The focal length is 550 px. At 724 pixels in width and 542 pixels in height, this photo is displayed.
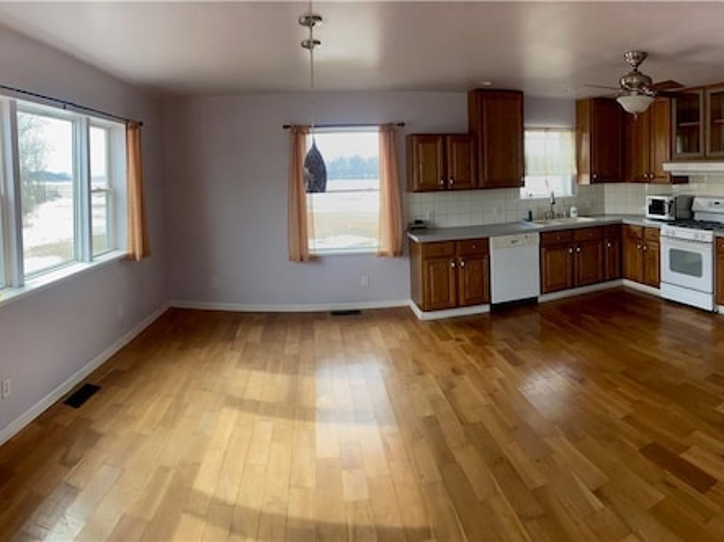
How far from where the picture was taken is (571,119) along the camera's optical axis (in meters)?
6.55

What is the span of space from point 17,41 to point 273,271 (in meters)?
3.21

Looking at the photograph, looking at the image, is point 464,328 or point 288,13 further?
point 464,328

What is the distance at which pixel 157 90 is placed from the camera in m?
5.47

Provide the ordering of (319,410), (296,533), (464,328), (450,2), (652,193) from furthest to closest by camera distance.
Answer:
1. (652,193)
2. (464,328)
3. (319,410)
4. (450,2)
5. (296,533)

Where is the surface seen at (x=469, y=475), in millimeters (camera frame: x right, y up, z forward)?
(529, -1001, 2640)

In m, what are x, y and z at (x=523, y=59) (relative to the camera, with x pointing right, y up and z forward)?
(1.29, 1.68, 4.28)

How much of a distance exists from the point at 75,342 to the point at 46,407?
0.60 meters

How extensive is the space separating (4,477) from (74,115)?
2.70 metres

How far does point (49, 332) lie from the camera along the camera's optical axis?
147 inches

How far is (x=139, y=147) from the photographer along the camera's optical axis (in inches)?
204

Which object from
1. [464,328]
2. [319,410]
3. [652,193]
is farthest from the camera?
[652,193]

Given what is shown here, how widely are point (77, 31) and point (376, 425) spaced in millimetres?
2996

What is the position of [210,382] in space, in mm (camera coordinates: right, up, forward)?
(-1108, -820, 4053)

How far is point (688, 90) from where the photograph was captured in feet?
18.4

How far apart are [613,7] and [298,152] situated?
3.51 m

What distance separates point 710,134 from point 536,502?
4843mm

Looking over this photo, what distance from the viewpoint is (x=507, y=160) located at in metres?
5.94

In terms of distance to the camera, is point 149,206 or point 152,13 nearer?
point 152,13

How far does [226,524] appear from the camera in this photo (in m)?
2.36

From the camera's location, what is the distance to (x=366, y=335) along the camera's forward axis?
5140mm

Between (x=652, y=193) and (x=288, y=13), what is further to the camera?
(x=652, y=193)

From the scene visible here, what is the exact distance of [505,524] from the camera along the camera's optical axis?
226 cm
